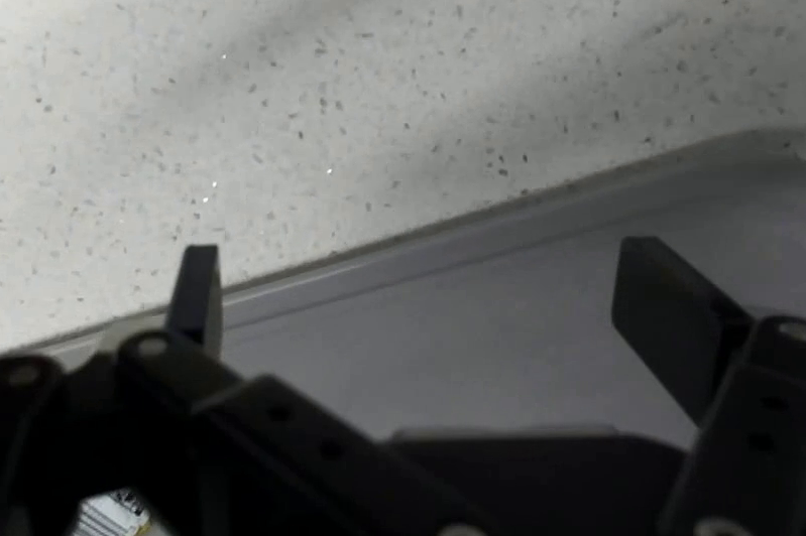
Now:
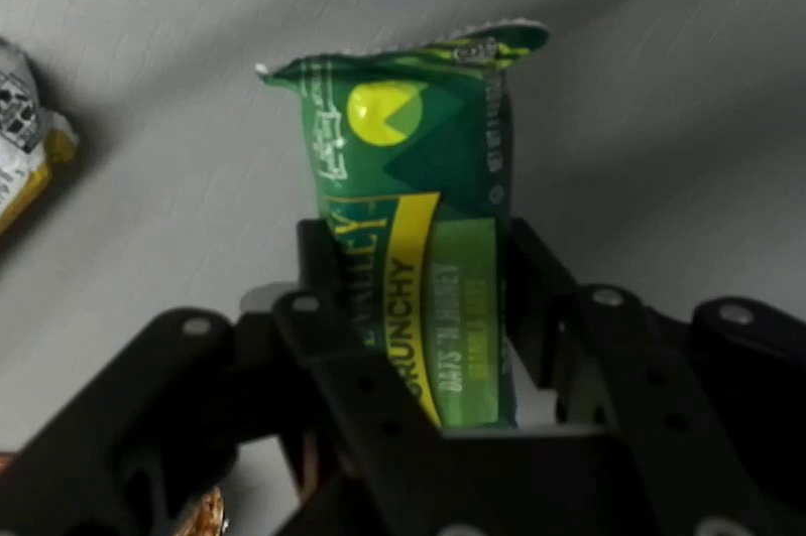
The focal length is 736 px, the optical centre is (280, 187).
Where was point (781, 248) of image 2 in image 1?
out of view
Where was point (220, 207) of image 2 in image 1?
hidden
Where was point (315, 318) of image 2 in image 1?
on the gripper
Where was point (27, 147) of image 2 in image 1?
[137, 511]
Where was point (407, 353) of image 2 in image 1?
out of view
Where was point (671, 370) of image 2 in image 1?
on the gripper
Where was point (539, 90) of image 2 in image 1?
hidden
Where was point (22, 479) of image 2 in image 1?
on the gripper
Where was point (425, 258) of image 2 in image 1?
out of view
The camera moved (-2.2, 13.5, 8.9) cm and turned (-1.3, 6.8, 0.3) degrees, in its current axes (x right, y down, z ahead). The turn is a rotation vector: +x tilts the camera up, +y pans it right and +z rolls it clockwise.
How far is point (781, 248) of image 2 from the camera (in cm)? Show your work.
In image 1: out of view, so can't triangulate
Depth: about 22.7 cm
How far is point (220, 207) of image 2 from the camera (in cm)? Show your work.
In image 1: hidden, so can't triangulate
Depth: about 23.1 cm
